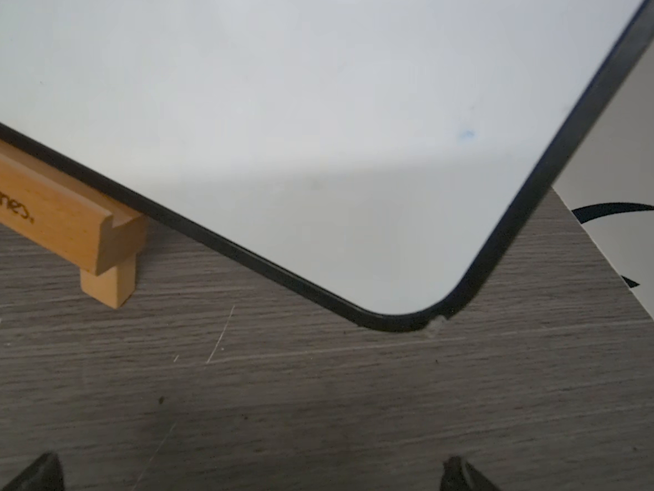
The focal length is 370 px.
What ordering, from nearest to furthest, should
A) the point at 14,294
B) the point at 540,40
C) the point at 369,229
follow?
the point at 540,40
the point at 369,229
the point at 14,294

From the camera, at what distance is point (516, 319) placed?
0.21 m

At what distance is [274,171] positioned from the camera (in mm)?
112

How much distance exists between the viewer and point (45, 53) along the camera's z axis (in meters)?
0.11

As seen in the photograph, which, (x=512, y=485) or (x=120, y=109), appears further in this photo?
(x=512, y=485)

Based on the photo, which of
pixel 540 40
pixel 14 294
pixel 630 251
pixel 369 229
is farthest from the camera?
pixel 630 251

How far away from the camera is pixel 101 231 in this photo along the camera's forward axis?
0.11m

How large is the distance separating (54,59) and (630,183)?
361 millimetres

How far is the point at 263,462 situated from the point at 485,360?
113mm

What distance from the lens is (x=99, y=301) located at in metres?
0.15

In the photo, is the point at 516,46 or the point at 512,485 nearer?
the point at 516,46

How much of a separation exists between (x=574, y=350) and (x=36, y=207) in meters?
0.25

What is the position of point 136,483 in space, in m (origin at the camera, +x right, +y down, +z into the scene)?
(-0.065, 0.076, 0.116)

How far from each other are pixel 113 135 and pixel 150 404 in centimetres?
9.2

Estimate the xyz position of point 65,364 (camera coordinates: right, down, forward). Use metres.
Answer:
(-0.103, 0.044, 0.130)

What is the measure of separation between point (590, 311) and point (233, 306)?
0.20 meters

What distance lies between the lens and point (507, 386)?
0.18 m

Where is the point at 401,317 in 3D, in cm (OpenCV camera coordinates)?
(2.2, 2.1, 12.0)

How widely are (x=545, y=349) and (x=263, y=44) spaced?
18.8 cm

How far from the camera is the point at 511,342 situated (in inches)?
7.85

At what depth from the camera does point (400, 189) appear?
4.27 inches

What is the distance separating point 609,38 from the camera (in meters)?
0.09

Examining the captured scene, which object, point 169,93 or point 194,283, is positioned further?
point 194,283
